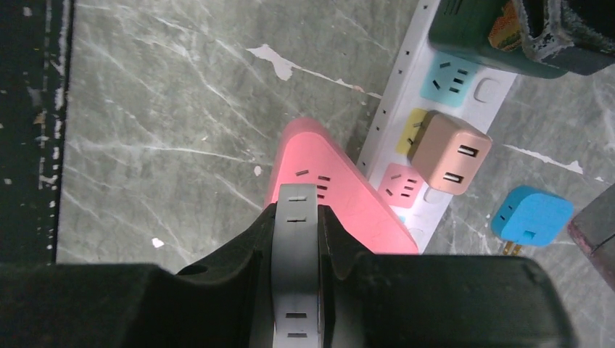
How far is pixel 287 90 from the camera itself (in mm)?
226

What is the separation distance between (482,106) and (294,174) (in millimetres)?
143

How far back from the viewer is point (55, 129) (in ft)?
0.697

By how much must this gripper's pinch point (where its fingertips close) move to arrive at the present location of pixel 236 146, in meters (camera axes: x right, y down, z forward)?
(-0.052, -0.039, 0.089)

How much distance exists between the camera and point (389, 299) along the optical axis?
0.114 feet

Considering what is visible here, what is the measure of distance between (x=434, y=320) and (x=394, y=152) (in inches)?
8.05

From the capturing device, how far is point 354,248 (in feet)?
0.300

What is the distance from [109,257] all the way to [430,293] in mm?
300

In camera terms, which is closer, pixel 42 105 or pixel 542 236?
pixel 42 105

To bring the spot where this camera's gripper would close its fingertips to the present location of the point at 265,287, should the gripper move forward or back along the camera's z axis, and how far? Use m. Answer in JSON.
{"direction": "back", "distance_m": 0.044}

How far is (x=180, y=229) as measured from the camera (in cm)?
26.0

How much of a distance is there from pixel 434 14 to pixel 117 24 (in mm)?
196

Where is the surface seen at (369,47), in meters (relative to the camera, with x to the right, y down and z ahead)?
(0.040, -0.088, 0.222)

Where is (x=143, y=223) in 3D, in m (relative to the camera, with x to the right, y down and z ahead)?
(-0.137, 0.041, 0.253)

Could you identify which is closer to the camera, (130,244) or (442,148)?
(442,148)

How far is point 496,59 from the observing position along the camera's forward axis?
5.94 inches

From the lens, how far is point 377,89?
23.6 cm

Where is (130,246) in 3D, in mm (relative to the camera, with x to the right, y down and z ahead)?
(-152, 61, 260)

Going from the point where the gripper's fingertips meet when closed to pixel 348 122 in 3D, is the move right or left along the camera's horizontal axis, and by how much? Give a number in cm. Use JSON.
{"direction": "right", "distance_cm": 3.3}

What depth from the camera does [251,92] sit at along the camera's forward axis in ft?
0.732

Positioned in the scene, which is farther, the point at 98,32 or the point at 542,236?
the point at 542,236

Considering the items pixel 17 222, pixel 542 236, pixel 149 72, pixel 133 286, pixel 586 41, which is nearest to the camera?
pixel 133 286

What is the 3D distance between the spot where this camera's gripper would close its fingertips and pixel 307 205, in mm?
24

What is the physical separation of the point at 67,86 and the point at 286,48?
0.145m

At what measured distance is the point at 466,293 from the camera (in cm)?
3.1

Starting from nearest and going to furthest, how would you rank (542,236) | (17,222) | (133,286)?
(133,286), (17,222), (542,236)

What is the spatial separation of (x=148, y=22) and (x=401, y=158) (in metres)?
0.190
